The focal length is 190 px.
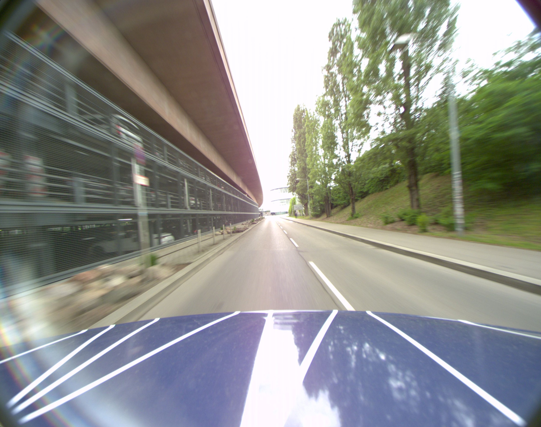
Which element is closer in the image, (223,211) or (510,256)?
(510,256)

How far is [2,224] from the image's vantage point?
4181 mm

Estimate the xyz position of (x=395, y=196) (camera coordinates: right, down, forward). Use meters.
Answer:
(13.33, -2.07, 20.50)

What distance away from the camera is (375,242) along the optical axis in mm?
8618

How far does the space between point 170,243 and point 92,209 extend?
4.52 m

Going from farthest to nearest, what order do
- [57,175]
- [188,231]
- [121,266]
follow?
[188,231], [121,266], [57,175]

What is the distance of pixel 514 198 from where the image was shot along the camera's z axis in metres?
9.69

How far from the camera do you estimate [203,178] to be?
18706 millimetres

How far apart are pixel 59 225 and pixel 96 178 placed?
1731mm

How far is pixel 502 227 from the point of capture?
8334 mm

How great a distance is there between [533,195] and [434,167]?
38.8 ft

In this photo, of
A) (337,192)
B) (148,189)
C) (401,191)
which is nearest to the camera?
(148,189)

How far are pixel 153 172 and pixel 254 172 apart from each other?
30.5 m

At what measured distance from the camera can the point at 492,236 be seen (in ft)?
26.2

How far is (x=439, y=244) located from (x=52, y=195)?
13.3m

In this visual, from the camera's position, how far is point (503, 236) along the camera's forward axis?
300 inches

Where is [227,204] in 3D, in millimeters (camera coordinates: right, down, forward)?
(-5596, -1423, 23971)

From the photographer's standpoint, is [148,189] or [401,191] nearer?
[148,189]

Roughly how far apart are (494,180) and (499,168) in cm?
302

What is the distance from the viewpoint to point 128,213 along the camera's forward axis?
7.47 metres

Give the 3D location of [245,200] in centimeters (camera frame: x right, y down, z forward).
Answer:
(-547, -305, 3949)

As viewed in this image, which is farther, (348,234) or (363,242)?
(348,234)

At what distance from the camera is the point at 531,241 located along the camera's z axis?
666cm
